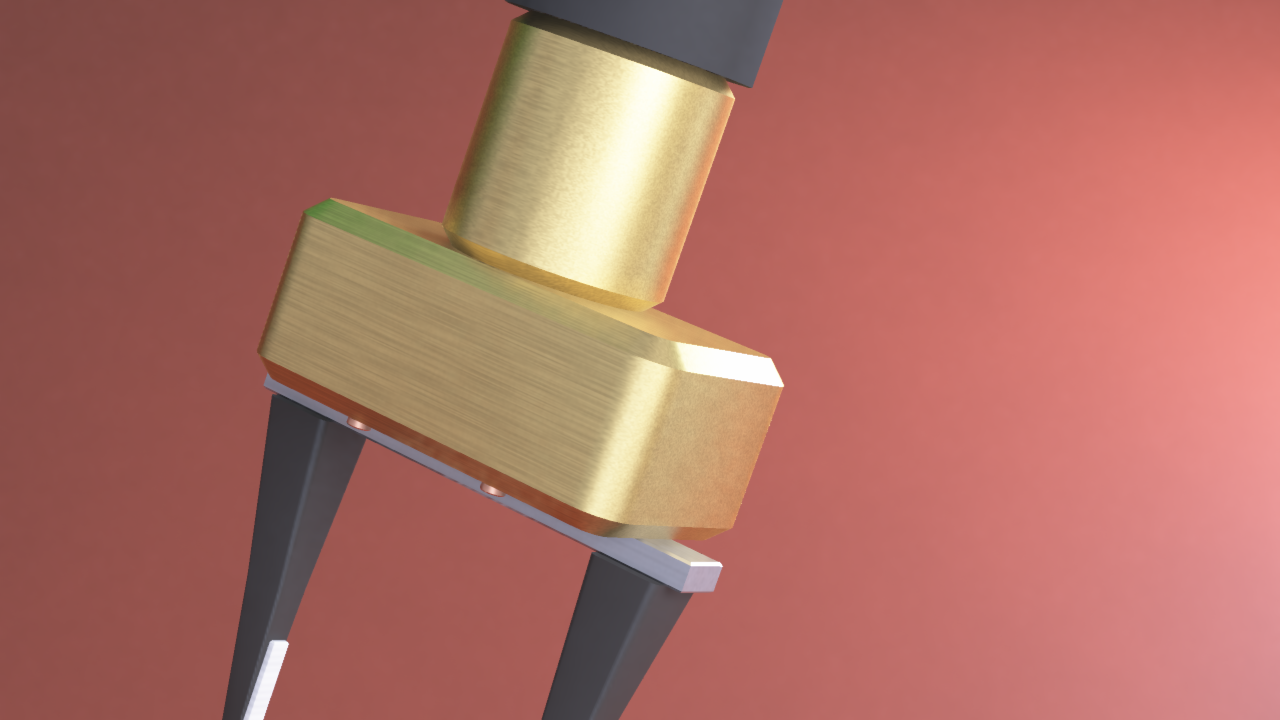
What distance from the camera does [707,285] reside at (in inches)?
46.91

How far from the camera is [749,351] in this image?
0.423 metres

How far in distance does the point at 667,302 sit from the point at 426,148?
18.0cm

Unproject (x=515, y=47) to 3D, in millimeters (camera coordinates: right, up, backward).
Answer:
(-23, 58, -413)

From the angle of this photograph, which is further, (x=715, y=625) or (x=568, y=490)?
(x=715, y=625)

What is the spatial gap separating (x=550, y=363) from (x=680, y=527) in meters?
0.040

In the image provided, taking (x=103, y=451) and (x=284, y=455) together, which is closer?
(x=284, y=455)

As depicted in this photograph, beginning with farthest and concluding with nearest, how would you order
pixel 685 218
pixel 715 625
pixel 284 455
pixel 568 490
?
pixel 715 625 → pixel 284 455 → pixel 685 218 → pixel 568 490

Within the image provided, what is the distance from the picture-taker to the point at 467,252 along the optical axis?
41.6 centimetres

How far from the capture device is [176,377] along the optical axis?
1063 mm

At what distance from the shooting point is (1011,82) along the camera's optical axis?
1.421m

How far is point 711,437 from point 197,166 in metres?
0.845

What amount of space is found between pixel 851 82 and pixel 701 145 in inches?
38.99

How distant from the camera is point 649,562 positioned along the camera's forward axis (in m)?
0.406

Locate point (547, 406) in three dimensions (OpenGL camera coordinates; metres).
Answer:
(-0.016, -0.008, -0.396)

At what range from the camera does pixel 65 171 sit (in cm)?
118.2

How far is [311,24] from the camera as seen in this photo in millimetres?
1342

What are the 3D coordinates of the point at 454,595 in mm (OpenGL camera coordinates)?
(-81, -103, -976)

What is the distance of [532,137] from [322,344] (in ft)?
0.191

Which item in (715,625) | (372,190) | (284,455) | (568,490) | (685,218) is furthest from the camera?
(372,190)

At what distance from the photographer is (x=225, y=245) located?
115.2 cm

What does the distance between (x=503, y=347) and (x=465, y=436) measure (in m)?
0.018
